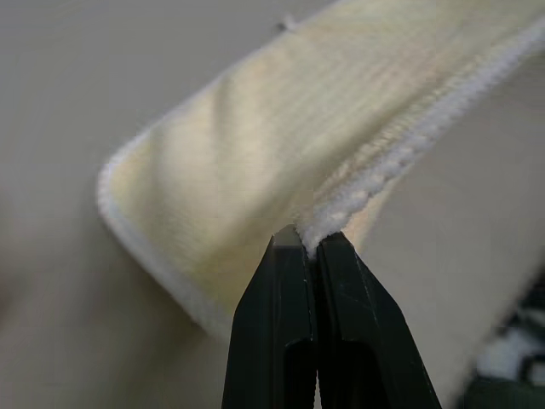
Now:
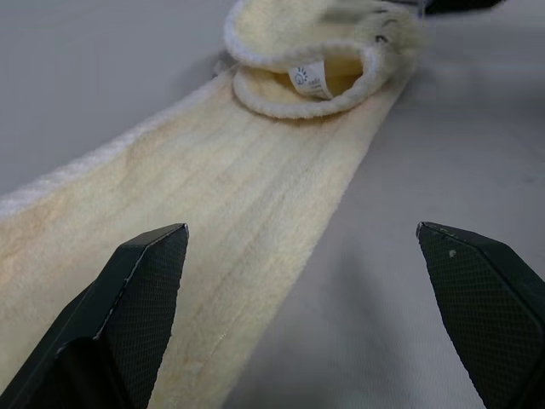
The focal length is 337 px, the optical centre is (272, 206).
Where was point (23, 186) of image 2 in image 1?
[228, 66]
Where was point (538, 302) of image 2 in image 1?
on the gripper
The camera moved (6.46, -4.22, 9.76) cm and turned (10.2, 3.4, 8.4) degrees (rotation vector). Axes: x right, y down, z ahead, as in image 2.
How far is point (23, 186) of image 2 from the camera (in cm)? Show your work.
In image 1: (228, 66)
Lens distortion: too large to triangulate
Estimated depth ≈ 16.6 cm
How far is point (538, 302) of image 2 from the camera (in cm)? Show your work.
In image 1: it moves with the camera, so can't triangulate
Estimated depth ≈ 5.9 cm
